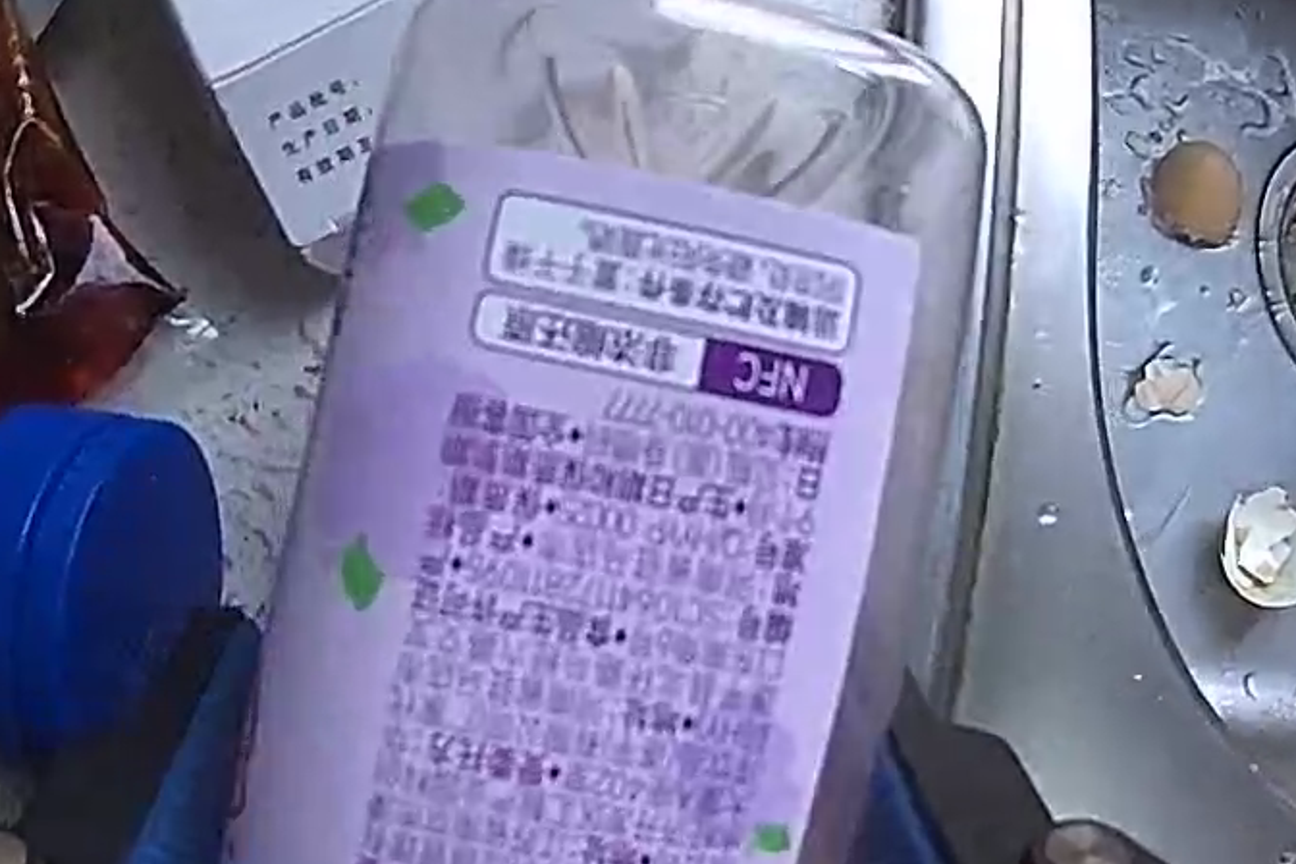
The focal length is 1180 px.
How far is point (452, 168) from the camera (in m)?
0.085
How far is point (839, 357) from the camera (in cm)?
8.4
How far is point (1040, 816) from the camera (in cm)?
8.3
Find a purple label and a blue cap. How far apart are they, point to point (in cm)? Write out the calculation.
Purple label: pixel (575, 571), depth ≈ 8.1 cm
Blue cap: pixel (70, 537), depth ≈ 10.6 cm
Offset in the image plane ≈ 4.7 cm
Depth offset = 10.6 − 8.1 = 2.5 cm
Distance = √(offset in the image plane² + depth offset²) = √(4.7² + 2.5²) = 5.3 cm
